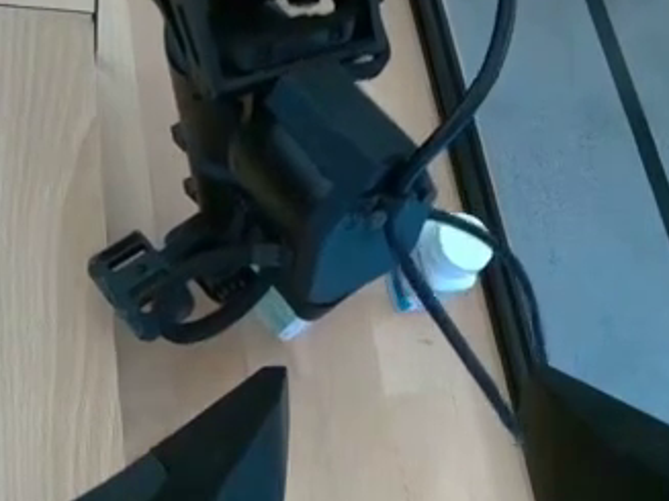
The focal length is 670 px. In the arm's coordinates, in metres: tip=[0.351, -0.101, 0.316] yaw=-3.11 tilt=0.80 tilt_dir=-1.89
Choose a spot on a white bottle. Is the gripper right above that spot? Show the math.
White bottle: pixel (451, 256)
Spot straight below the gripper: (178, 499)
Offset right in the image ≈ 0.151 m
Offset up in the image ≈ 0.147 m
Image right, in the arm's axes = (cos(yaw), sin(yaw)) = (cos(-3.11), sin(-3.11)) = (-1.000, -0.032)
Image up, in the arm's axes = (-sin(yaw), cos(yaw)) = (0.032, -1.000)
Move = offset right · image right + offset up · image up = 0.151 · (-1.000, -0.032) + 0.147 · (0.032, -1.000) = (-0.146, -0.152) m
Goal = tip + move = (0.351, -0.101) + (-0.146, -0.152) = (0.205, -0.253) m
Length of the move = √((-0.146)² + (-0.152)²) = 0.211 m
Lined up (within 0.02 m)? 0.211 ≥ 0.02, so no
